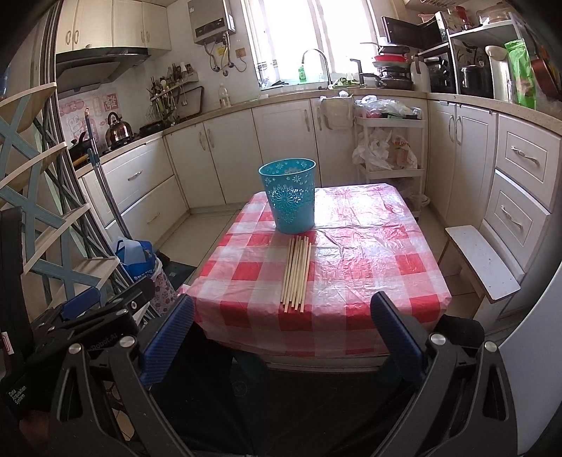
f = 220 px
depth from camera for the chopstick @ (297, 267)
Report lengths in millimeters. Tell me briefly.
The chopstick @ (297, 267) appears at a camera distance of 427 millimeters.
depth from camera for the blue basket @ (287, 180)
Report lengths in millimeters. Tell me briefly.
The blue basket @ (287, 180) appears at a camera distance of 442 millimeters.
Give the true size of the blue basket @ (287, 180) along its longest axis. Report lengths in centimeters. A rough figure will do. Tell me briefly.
A ruler laid along the blue basket @ (287, 180) would read about 20 centimeters.
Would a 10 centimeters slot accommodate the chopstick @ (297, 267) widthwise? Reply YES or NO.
YES
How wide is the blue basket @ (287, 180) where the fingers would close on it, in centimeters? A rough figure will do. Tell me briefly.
The width across the blue basket @ (287, 180) works out to 11 centimeters.
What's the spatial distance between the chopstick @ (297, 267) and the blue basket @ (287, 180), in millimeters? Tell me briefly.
A string stretched from the chopstick @ (297, 267) to the blue basket @ (287, 180) would measure 181 millimeters.
